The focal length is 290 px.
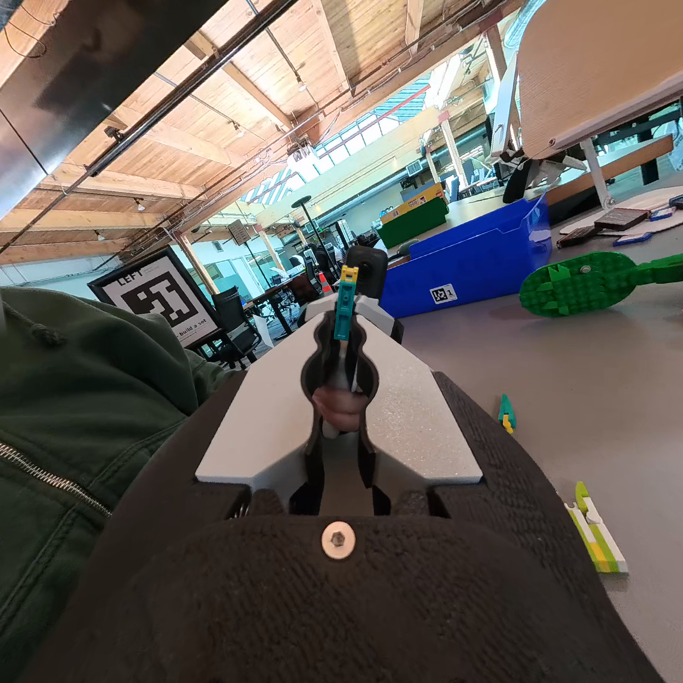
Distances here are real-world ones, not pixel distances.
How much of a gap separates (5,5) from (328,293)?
2.844 metres

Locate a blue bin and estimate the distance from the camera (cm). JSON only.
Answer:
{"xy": [473, 266], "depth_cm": 43.5}

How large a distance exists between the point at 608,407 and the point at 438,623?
23.1cm

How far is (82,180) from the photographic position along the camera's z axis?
139.07 inches

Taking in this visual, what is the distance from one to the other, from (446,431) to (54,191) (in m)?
5.559

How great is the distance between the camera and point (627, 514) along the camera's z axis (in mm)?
142

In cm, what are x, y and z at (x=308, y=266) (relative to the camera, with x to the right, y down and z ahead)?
(-55.2, -125.1, 481.0)

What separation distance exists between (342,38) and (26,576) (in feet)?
19.850

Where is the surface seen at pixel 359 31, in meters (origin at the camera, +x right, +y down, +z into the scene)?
(0.269, -4.562, 4.212)

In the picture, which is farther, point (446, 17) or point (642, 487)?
point (446, 17)

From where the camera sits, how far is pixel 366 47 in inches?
182.43

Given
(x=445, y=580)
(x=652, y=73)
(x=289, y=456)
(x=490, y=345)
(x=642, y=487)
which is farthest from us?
(x=652, y=73)

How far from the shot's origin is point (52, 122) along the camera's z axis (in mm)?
2132

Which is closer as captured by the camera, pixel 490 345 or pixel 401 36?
pixel 490 345

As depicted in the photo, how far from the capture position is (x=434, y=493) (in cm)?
6.2

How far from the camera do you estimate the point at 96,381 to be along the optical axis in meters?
0.272

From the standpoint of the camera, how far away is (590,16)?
432mm

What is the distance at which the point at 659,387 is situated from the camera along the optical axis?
0.632 ft

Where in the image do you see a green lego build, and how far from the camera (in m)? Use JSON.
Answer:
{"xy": [584, 282], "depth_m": 0.286}
